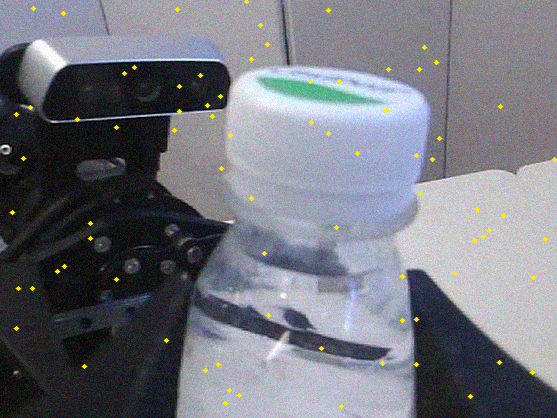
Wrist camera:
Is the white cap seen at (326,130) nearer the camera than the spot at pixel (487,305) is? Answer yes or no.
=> Yes.
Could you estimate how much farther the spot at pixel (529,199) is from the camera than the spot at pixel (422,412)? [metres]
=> 0.717 m.
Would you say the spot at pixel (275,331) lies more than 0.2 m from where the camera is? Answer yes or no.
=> No.
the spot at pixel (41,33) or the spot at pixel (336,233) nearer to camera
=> The spot at pixel (336,233).
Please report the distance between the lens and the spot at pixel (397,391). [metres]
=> 0.095 m.
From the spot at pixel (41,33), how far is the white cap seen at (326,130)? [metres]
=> 1.435 m.
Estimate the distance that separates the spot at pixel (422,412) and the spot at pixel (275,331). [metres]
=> 0.027 m.
